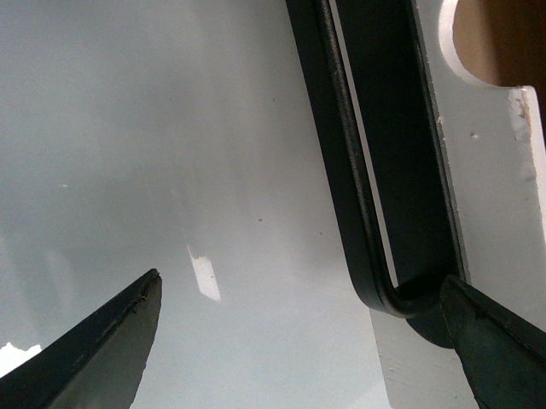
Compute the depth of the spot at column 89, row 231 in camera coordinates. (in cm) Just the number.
21.2

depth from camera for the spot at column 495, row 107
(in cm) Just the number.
9.7

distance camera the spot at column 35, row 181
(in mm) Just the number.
199

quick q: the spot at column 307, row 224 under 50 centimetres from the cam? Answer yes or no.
yes

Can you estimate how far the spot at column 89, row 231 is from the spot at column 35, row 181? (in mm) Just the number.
42

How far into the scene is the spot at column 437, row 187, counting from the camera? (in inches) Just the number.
4.5

